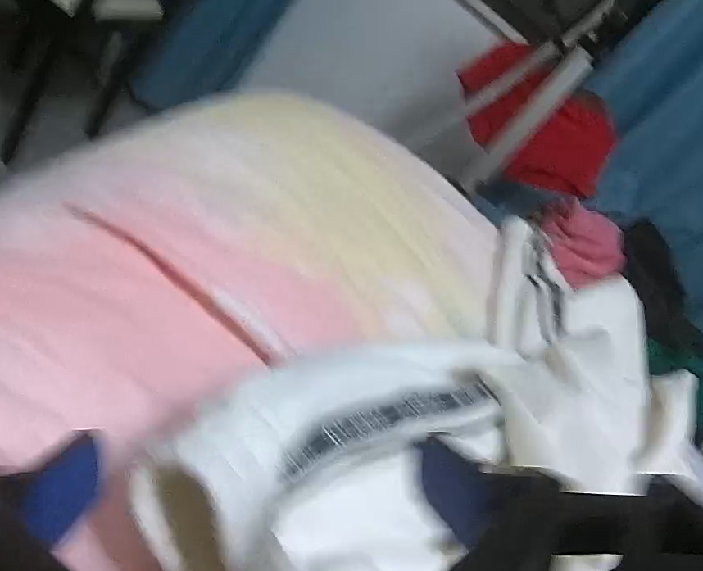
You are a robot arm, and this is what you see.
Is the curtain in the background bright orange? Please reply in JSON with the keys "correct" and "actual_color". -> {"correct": false, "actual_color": "blue"}
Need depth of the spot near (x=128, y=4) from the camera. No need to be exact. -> 4 feet.
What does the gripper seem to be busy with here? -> Handling or sorting laundry
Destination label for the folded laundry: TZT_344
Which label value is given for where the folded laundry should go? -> The folded laundry should go to TZT_344.
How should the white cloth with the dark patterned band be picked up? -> Pinch a raised fold of the fabric and lift it slowly so it doesn't drag other items along.
